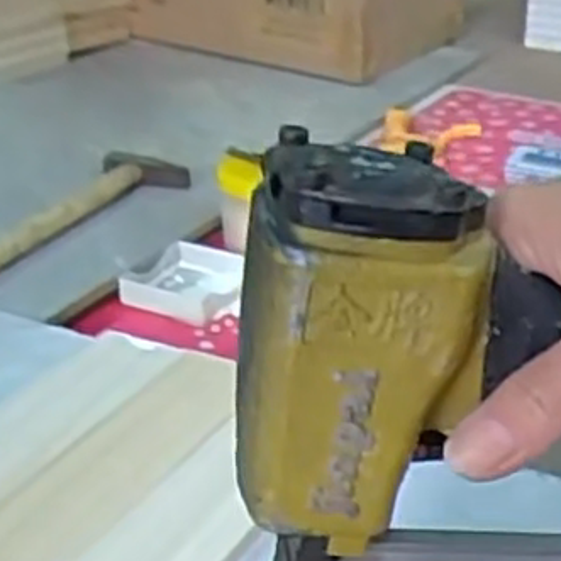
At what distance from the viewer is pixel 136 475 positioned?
539 mm

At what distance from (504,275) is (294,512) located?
87 millimetres

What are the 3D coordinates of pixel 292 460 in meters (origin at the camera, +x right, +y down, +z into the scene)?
(0.003, 0.048, 0.289)

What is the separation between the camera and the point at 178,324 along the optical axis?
2.439 ft

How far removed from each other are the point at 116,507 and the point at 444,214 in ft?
0.987

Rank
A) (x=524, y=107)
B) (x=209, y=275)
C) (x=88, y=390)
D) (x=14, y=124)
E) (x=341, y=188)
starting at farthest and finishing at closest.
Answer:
(x=524, y=107), (x=14, y=124), (x=209, y=275), (x=88, y=390), (x=341, y=188)

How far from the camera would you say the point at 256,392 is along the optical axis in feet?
0.942

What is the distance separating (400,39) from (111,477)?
2.799 feet

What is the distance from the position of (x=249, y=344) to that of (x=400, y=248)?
4.9 centimetres

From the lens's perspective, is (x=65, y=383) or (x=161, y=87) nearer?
(x=65, y=383)

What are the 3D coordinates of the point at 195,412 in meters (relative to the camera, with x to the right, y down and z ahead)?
(-0.044, 0.070, 0.580)

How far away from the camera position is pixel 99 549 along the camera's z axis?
489mm

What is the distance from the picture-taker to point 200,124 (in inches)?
41.06

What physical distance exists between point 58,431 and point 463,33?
942 millimetres

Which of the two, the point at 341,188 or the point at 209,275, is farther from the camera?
the point at 209,275

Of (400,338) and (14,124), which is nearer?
(400,338)

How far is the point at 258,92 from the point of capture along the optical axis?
45.07 inches

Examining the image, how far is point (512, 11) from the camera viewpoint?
1.557 meters

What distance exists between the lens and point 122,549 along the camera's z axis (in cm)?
48.9

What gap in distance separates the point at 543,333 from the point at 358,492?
0.222 ft

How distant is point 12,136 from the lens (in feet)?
3.355

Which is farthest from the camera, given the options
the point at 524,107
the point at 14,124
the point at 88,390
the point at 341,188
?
the point at 524,107

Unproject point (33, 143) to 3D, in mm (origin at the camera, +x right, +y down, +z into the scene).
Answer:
(-217, -121, 992)
